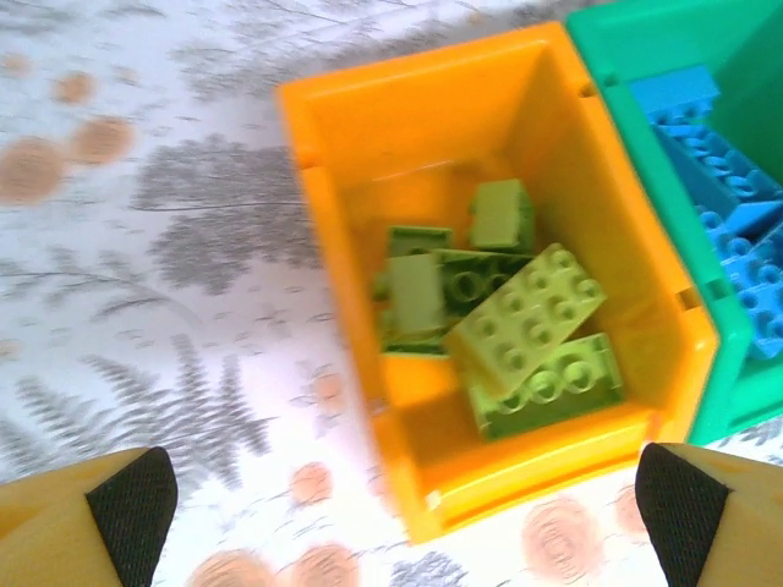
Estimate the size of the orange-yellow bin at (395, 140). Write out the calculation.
Real span ≈ 17.9 cm
Opposite edges: (439, 50), (575, 481)
Apparent span = sqrt((575 - 439)^2 + (481 - 50)^2) = 452 px
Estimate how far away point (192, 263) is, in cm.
24.1
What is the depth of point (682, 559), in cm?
8.0
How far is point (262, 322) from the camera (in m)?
0.235
